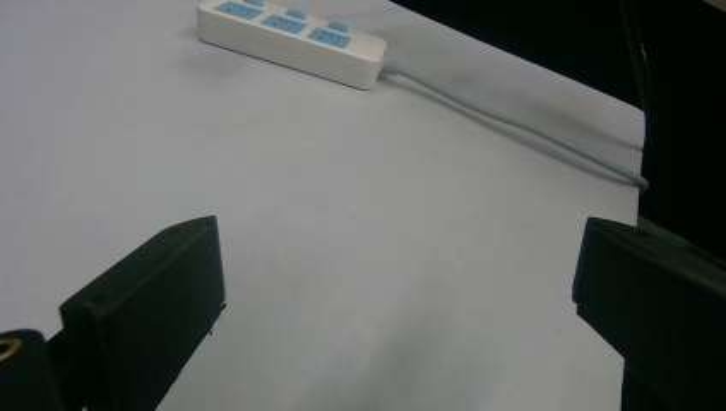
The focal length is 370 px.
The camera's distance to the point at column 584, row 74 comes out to 22.9 in.
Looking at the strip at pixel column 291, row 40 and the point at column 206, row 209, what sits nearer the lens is the point at column 206, row 209.
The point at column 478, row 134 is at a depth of 12.7 in.
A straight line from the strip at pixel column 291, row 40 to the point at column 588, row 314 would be 12.1 in long.
